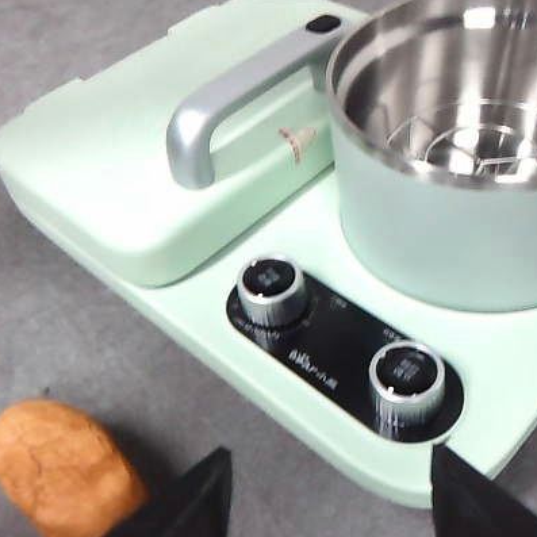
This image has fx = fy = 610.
Question: how far in front of the tool tip is the knob at (271, 284), along the approach
In metres, please. A rough figure will do. Just the number.
Answer: 0.18

Question: Side of the knob at (271, 284) with respect to the end effector: left or right?
Answer: left

